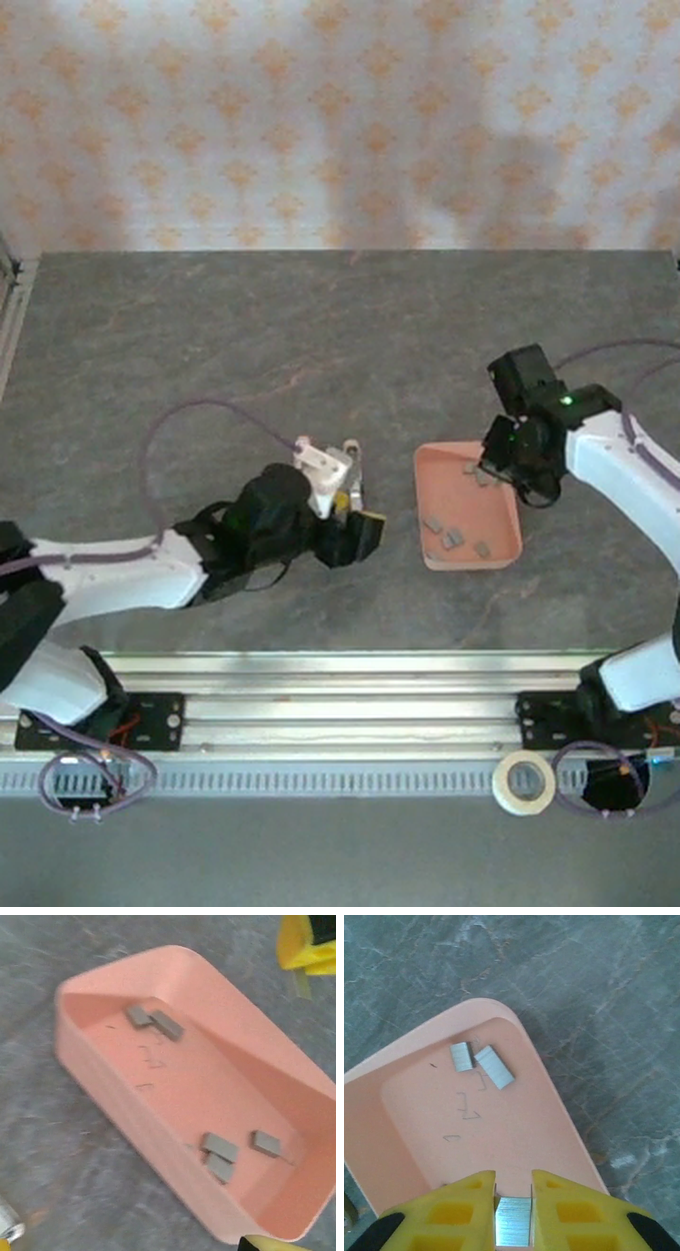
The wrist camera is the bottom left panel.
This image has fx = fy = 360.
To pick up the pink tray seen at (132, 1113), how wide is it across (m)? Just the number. 0.185
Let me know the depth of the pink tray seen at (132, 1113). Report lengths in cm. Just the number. 18.9
